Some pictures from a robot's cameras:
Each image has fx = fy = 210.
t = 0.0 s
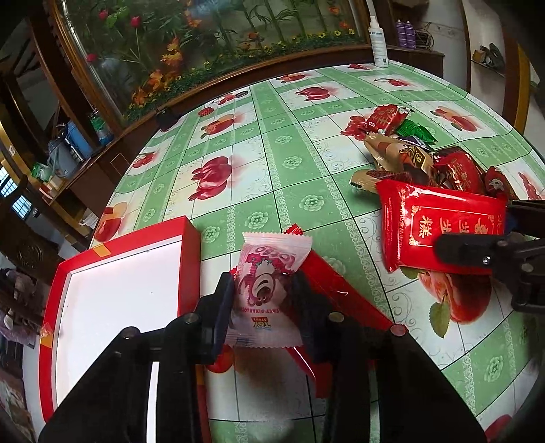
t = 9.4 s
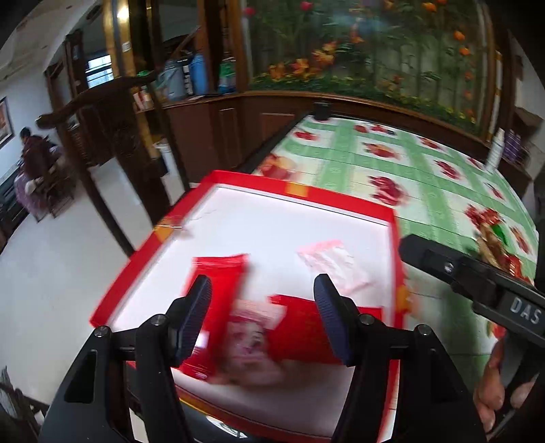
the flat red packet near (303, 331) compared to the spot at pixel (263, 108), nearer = flat red packet near (303, 331)
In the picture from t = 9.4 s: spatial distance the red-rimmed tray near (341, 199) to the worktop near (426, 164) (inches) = 13.7
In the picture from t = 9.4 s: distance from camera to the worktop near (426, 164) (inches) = 15.0
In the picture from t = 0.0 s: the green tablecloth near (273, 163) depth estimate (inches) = 9.4
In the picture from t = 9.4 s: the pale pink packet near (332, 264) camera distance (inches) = 7.4
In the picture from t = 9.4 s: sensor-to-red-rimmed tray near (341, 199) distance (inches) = 9.9
